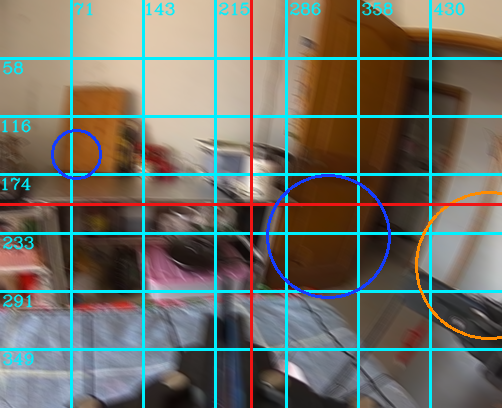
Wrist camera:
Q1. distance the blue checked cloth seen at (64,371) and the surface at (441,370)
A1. About 121.4 cm

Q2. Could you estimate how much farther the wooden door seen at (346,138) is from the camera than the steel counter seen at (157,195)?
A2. About 39.5 cm

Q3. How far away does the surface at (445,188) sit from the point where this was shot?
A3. About 237.2 cm

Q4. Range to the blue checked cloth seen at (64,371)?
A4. About 32.5 cm

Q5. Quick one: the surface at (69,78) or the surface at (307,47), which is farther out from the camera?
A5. The surface at (307,47)

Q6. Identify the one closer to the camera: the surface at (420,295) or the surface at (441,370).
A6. The surface at (420,295)

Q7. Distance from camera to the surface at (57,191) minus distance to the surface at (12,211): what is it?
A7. About 17.3 cm

